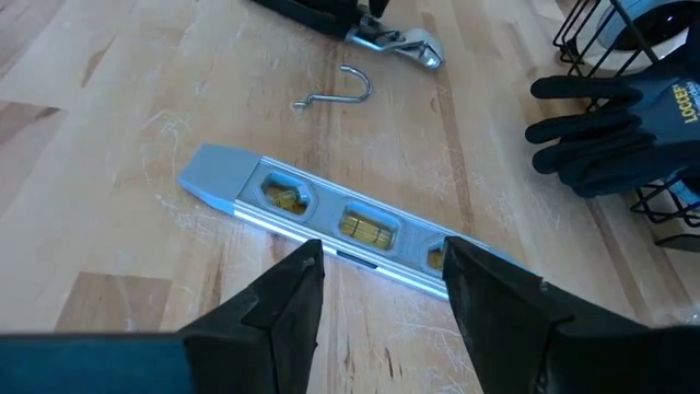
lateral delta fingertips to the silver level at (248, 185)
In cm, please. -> 6.9 left
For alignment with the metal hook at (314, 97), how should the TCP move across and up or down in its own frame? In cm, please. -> 3.8 left, then 2.8 up
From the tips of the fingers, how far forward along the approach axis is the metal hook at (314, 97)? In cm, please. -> 19.2
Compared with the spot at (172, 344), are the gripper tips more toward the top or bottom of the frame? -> top
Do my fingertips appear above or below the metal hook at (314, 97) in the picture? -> below
